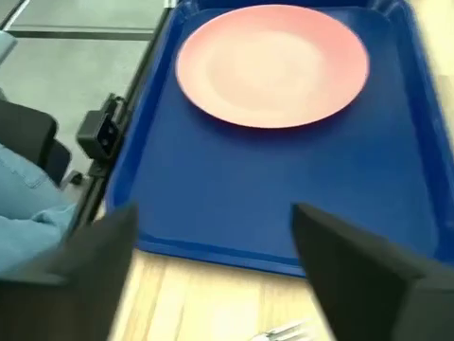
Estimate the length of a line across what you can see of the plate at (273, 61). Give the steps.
Real span ≈ 26.1 cm
Edge pixels: (176, 66), (368, 66)
Span in pixels = 368 - 176 = 192 px
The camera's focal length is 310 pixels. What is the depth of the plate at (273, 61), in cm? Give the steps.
Distance from the camera = focal length · real span / span in pixels = 310 · 26.1 / 192 = 42.1 cm
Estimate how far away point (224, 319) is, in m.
0.280
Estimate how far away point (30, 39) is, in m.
2.251
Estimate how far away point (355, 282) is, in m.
0.070
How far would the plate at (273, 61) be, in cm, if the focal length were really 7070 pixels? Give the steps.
Distance from the camera = focal length · real span / span in pixels = 7070 · 26.1 / 192 = 961.1 cm
